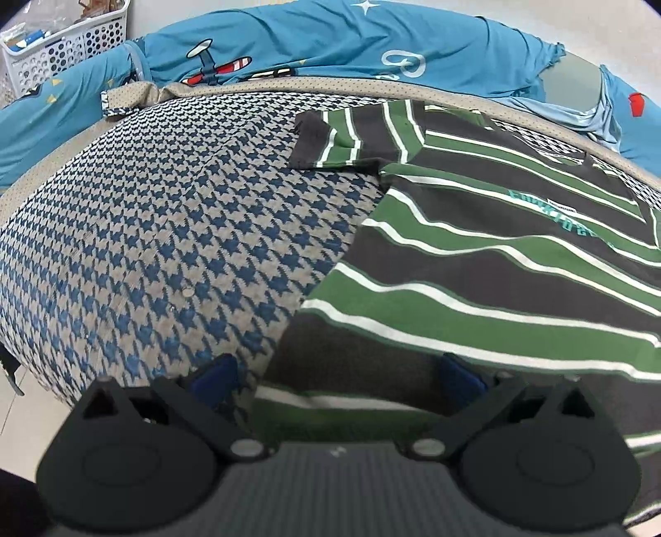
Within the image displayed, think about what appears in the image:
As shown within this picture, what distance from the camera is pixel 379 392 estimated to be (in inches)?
5.52

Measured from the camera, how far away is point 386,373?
146mm

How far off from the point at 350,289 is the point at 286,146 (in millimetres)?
217

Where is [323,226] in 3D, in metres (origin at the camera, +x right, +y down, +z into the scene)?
(-0.011, -0.044, 0.231)

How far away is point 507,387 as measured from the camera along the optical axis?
8.1 cm

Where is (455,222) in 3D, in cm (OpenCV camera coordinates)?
(9.4, -4.9, 22.8)

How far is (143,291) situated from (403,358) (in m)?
0.18

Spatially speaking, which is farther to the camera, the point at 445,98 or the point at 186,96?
the point at 186,96

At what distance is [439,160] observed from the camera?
281mm

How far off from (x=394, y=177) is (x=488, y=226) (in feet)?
0.30

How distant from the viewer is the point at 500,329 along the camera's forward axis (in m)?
0.16

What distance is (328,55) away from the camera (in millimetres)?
407

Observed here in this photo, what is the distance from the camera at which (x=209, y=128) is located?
354mm

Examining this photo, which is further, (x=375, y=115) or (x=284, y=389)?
(x=375, y=115)

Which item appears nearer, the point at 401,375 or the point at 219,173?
the point at 401,375

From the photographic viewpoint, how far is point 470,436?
0.203ft

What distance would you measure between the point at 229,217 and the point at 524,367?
238 mm

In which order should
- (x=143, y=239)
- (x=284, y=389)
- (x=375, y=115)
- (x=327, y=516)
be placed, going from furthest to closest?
(x=375, y=115) → (x=143, y=239) → (x=284, y=389) → (x=327, y=516)

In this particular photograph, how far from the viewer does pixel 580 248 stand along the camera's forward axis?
7.96 inches

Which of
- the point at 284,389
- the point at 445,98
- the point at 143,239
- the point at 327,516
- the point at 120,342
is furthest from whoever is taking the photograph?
the point at 445,98

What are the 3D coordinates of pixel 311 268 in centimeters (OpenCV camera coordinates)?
(-1.7, -1.0, 20.3)

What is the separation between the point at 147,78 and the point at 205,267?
608mm
